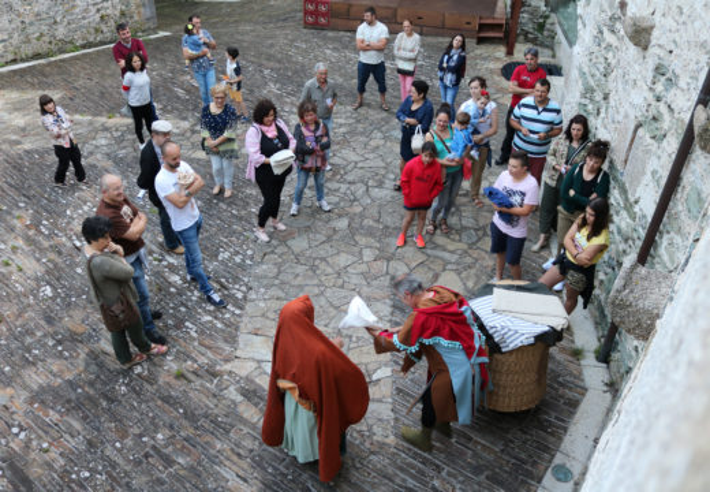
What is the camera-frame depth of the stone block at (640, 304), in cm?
279.7
